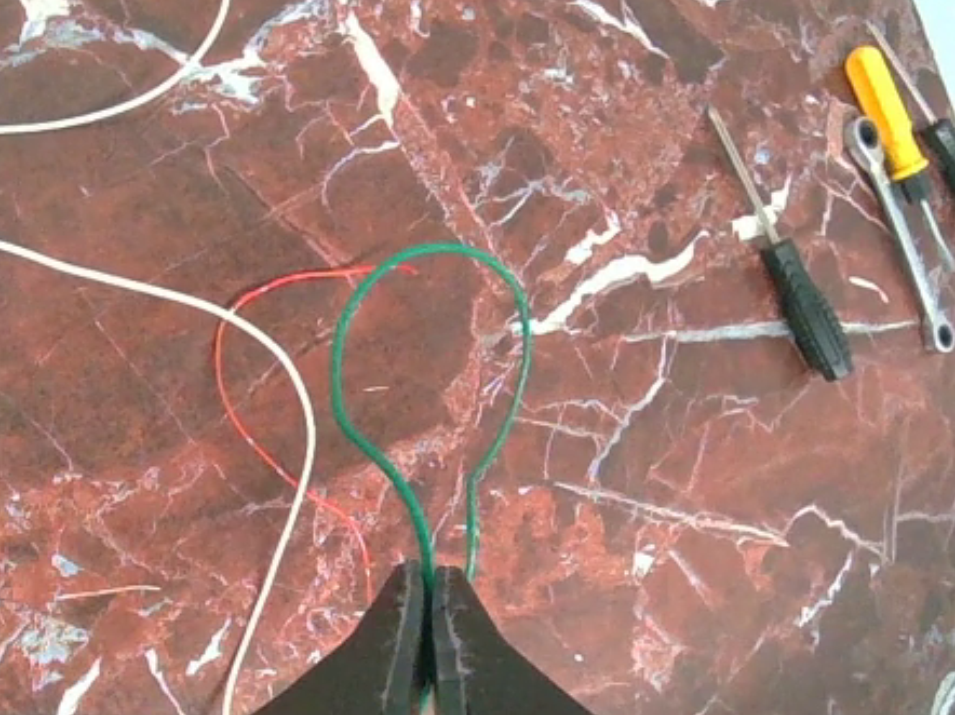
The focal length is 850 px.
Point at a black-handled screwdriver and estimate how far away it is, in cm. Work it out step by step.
Location: (819, 333)
Edges: (706, 110), (840, 377)
Apparent span = √((840 - 706)² + (377 - 110)²) = 299 px
Physical span ≈ 14.4 cm
Depth = focal length × physical span / apparent span = 850 × 14.4 / 299 = 40.9 cm
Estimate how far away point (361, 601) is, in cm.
30.3
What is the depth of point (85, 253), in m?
0.269
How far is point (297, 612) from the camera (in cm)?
29.2
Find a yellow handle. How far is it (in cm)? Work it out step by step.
Location: (867, 68)
Edges: (858, 48), (910, 174)
Apparent span = √((910 - 858)² + (174 - 48)²) = 136 px
Physical span ≈ 7.2 cm
Depth = focal length × physical span / apparent span = 850 × 7.2 / 136 = 45.0 cm
